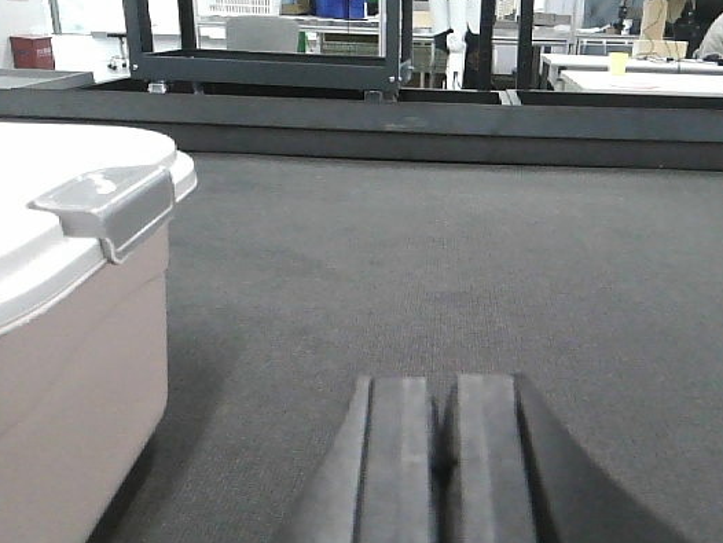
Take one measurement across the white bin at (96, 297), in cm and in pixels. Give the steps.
True size ≈ 19.3 cm
Edges: (96, 127), (96, 524)
Size in the image = 524 - 127 = 397 px
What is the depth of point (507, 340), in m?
0.487
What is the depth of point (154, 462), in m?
0.354
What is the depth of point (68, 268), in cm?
23.2
